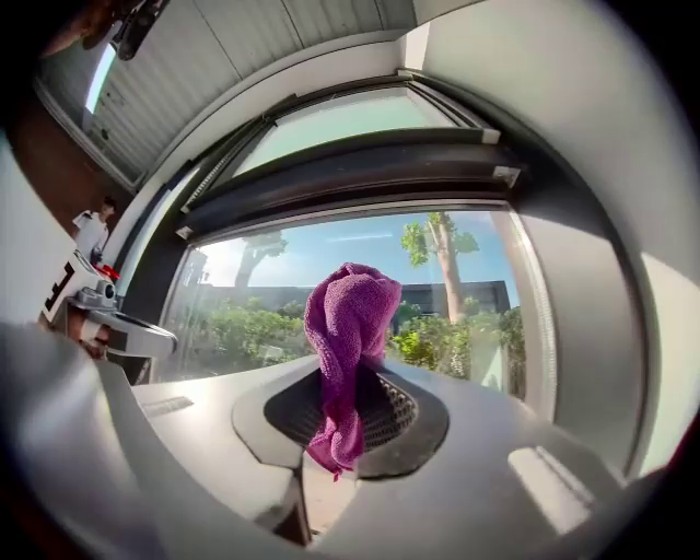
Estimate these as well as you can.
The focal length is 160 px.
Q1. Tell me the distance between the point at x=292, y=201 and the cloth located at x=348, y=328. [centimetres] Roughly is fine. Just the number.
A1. 32

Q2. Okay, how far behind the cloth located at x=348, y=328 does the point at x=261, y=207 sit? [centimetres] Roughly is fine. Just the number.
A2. 24

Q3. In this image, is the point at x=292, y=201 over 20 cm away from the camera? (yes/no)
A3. Yes

